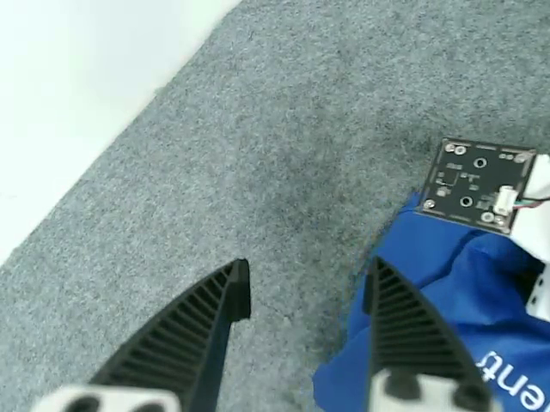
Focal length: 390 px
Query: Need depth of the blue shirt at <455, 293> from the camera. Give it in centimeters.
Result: Roughly 24.1cm
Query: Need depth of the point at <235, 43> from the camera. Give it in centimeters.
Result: Roughly 38.2cm
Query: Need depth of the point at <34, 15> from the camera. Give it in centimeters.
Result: Roughly 27.4cm
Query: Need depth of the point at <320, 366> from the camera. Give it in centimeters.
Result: Roughly 27.5cm
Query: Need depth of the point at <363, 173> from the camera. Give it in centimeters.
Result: Roughly 31.1cm
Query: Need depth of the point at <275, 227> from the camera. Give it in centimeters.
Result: Roughly 31.7cm
